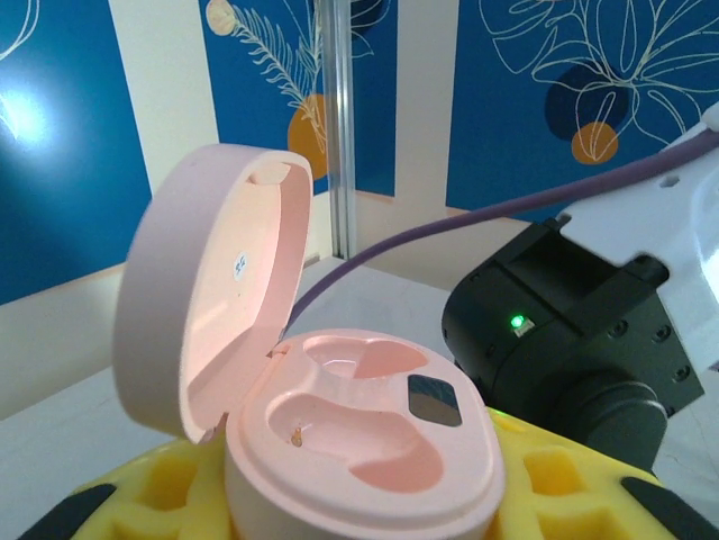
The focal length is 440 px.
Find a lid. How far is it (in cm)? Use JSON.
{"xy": [218, 281], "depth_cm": 8.0}
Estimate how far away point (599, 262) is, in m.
0.153
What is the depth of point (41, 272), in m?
0.531
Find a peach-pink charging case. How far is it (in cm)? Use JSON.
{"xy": [361, 438], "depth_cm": 6.5}
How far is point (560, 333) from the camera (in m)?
0.142
